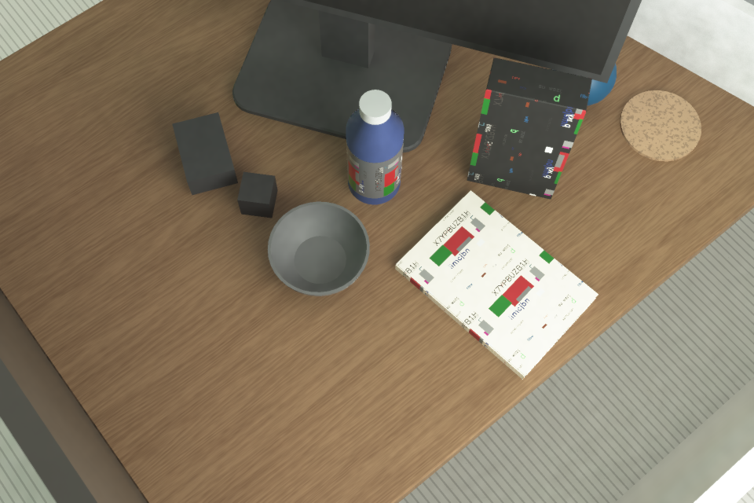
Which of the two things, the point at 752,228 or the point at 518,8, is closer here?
the point at 518,8

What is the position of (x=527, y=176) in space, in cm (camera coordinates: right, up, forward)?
(15.6, 7.8, 96.9)

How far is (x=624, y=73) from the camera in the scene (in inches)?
41.97

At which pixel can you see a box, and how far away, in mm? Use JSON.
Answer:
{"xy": [527, 127], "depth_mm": 886}

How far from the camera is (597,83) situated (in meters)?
0.993

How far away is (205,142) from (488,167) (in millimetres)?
300

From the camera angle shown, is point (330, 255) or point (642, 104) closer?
point (330, 255)

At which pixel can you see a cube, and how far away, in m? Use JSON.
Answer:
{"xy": [258, 195], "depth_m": 0.962}

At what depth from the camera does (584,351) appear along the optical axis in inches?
63.76

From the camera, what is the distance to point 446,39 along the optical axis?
0.949 meters

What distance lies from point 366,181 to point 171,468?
338mm

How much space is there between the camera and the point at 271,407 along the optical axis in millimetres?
908

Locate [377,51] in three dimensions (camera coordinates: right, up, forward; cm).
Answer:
(0.0, 22.7, 106.3)

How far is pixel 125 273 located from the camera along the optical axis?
3.157 feet

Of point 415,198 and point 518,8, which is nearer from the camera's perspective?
point 518,8

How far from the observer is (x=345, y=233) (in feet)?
3.181

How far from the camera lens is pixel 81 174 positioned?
1.007 metres

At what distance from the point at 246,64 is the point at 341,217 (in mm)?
225

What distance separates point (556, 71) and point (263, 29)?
1.236 feet
